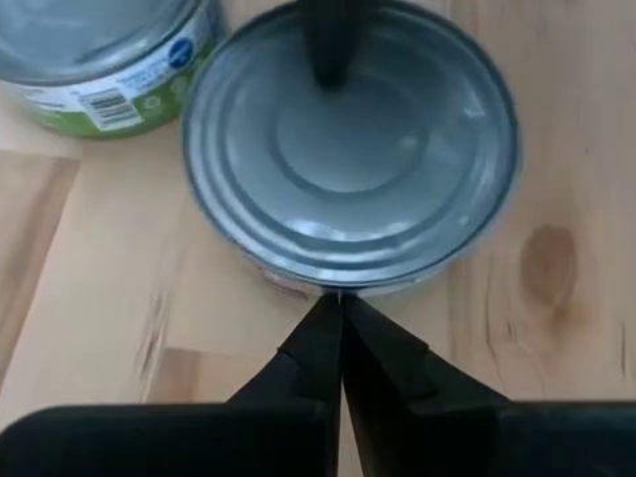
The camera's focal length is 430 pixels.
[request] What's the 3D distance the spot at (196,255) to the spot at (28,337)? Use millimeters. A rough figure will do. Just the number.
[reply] 55
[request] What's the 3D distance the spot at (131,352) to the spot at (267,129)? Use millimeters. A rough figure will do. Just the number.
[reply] 75
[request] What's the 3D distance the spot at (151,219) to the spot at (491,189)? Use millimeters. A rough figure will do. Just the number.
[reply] 101
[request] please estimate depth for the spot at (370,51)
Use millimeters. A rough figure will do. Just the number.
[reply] 119
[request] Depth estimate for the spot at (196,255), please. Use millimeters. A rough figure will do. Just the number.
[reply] 133
